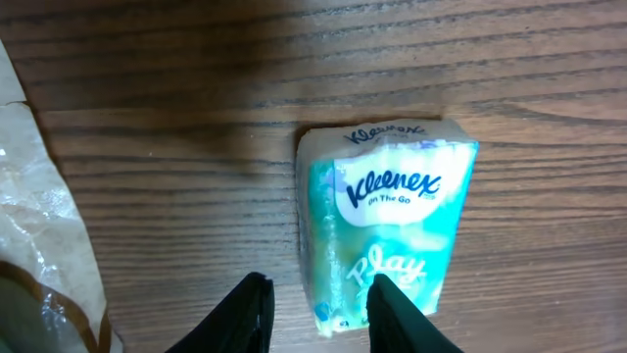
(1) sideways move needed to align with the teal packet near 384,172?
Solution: 2.0 centimetres to the right
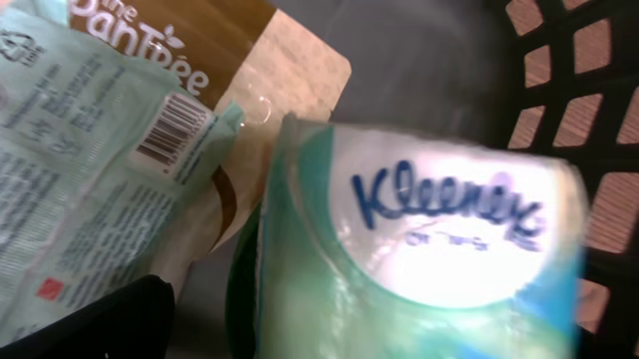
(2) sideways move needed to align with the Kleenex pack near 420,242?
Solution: 1.5 centimetres to the right
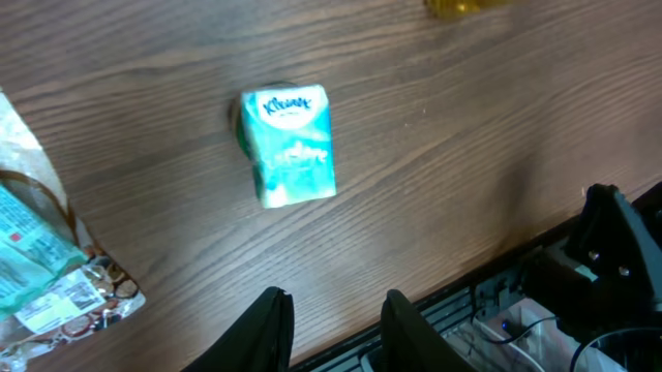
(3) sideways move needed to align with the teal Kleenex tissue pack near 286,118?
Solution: 2.7 centimetres to the left
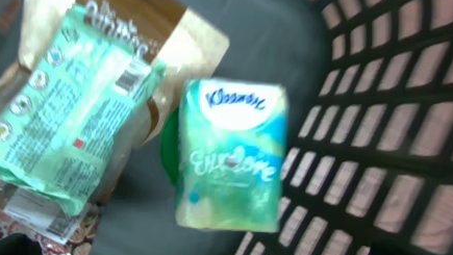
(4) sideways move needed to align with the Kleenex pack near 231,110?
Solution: 1.7 centimetres to the right
